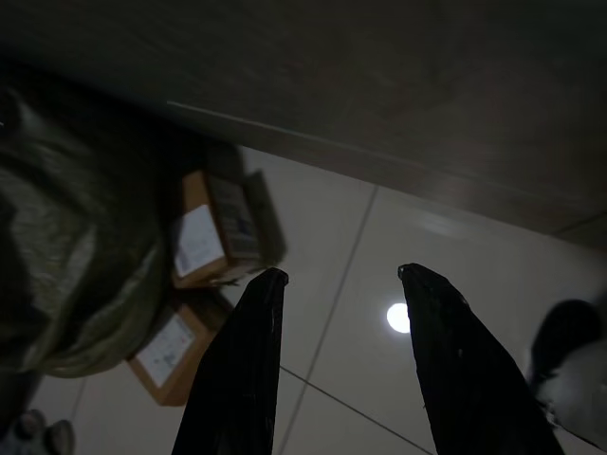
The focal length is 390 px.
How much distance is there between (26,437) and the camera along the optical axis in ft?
3.420

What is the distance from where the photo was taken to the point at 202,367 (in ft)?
0.235

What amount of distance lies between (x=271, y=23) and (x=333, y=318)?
0.610m

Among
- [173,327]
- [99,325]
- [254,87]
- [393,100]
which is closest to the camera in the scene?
[393,100]

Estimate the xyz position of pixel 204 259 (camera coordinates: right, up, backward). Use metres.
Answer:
(-0.175, -0.053, -0.657)

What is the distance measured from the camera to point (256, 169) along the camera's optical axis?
2.788 ft

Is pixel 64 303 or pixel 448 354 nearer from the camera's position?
pixel 448 354

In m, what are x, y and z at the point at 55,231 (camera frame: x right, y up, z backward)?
(-0.370, -0.005, -0.564)

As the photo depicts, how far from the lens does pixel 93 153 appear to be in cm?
58.8

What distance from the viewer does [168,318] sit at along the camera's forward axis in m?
0.779

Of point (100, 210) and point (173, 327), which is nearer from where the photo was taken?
point (100, 210)

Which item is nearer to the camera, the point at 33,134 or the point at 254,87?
the point at 254,87

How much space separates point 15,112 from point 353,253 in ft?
1.894

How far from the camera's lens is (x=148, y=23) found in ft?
0.845

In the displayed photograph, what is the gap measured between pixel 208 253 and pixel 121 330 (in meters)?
0.218

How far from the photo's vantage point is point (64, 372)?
2.255ft

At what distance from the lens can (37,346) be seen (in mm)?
604

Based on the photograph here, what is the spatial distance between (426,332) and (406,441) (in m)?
0.685

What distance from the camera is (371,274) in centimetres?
70.6

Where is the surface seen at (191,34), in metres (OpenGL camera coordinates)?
(-0.076, 0.127, -0.251)

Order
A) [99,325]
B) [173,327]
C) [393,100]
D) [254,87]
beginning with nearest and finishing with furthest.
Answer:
[393,100] < [254,87] < [99,325] < [173,327]

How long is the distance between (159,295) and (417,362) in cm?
70.2

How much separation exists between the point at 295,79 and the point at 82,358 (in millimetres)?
658
